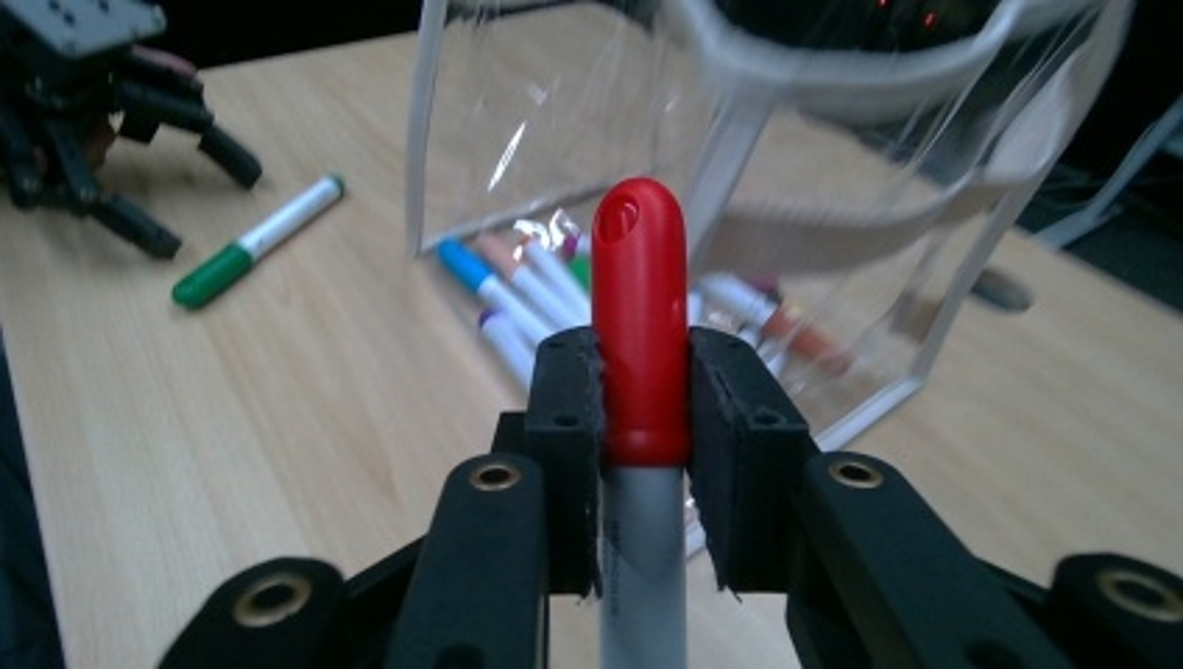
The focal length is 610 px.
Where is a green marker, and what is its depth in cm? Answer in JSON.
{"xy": [216, 274], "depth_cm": 33.4}
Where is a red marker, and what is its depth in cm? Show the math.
Location: (637, 229)
Opposite edges: (640, 179), (640, 464)
Apparent size = 464 - 179 = 285 px
Real size: about 4.9 cm
Depth = focal length * real size / apparent size = 610 * 4.9 / 285 = 10.5 cm
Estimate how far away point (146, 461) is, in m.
0.27
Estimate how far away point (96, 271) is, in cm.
34.5
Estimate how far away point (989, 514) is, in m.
0.29
